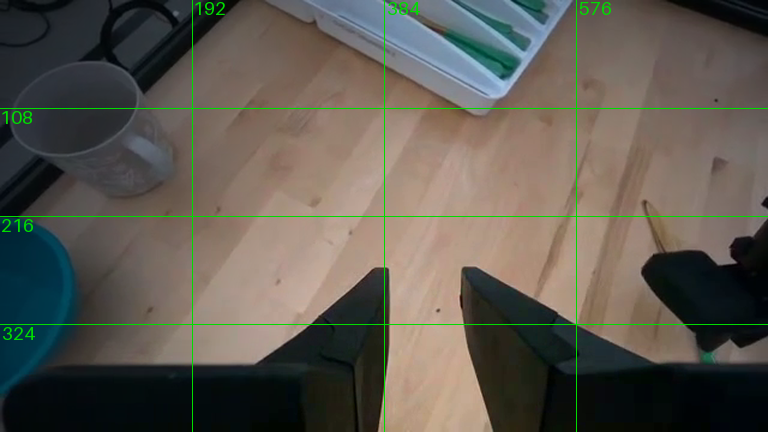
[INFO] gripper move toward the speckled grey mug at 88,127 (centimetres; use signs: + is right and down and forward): -31.1, -1.1, 29.7
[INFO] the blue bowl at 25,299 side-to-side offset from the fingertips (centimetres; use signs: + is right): -33.3
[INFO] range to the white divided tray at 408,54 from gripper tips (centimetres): 39.3
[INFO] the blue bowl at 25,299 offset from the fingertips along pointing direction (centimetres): 20.1
